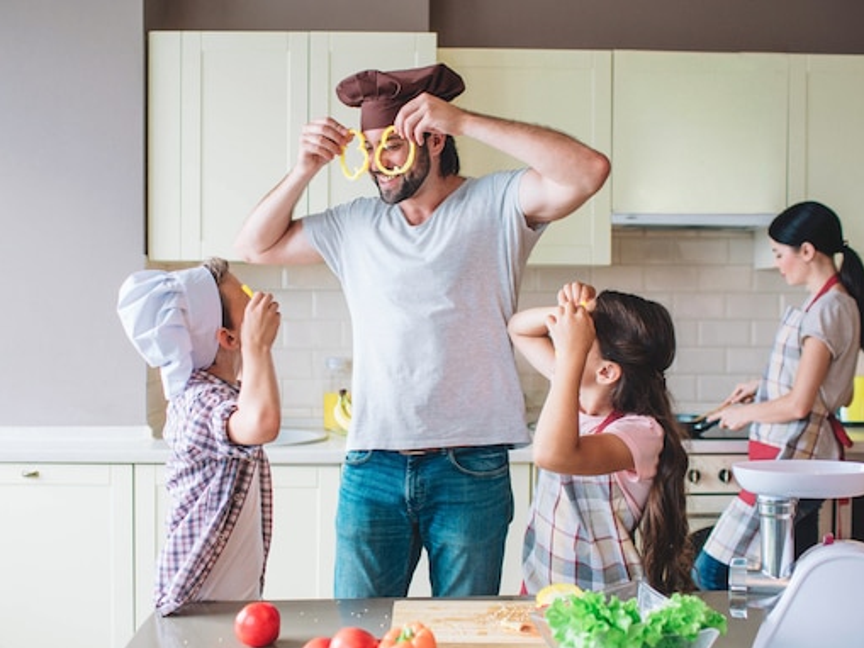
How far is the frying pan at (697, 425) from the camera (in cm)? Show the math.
Edge pixels: (677, 423), (718, 423)
Real size ≈ 13.6 cm
Size in the image = 718 - 677 = 41 px
Focal length ≈ 1140 px
Depth = focal length * real size / size in the image = 1140 * 13.6 / 41 = 378.1 cm
